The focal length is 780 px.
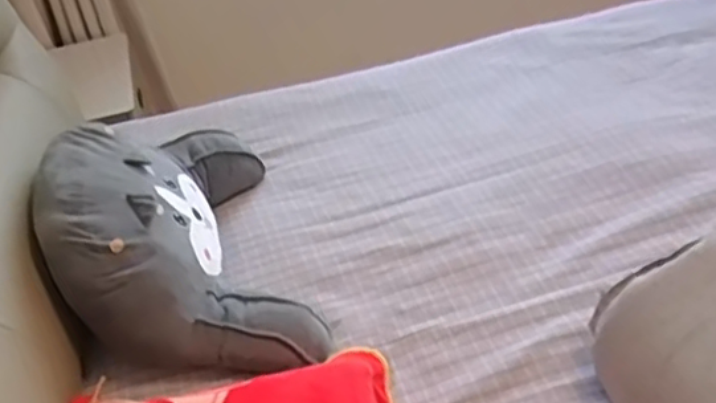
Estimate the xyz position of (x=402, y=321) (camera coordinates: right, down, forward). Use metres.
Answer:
(0.074, 0.197, 1.276)

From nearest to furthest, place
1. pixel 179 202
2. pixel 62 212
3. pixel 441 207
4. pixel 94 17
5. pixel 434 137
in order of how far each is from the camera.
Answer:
pixel 62 212, pixel 179 202, pixel 441 207, pixel 434 137, pixel 94 17

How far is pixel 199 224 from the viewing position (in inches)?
52.98

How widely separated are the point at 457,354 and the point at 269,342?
290mm

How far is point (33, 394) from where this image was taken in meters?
1.032

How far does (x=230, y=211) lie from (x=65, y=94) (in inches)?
17.81

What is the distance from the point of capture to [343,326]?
1.287 m

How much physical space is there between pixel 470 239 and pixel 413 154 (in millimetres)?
313

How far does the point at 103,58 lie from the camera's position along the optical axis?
241.5cm

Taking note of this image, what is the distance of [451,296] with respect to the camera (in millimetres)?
1301

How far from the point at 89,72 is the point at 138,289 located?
4.955ft

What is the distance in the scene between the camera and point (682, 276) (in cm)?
100.5

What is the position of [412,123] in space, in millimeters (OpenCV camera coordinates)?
(122, -174, 1750)

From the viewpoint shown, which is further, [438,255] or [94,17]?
[94,17]

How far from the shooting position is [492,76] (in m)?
1.840

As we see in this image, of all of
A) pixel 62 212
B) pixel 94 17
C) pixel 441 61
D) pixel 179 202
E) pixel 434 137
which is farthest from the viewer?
pixel 94 17

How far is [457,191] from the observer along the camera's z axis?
4.999ft

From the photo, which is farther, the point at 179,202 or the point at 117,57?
the point at 117,57

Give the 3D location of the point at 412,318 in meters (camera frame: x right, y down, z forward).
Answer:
(0.089, 0.193, 1.280)

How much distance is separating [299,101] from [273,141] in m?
0.156

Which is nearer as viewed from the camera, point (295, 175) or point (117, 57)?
point (295, 175)

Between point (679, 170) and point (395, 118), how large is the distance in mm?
621

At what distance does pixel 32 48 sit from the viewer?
5.274 ft
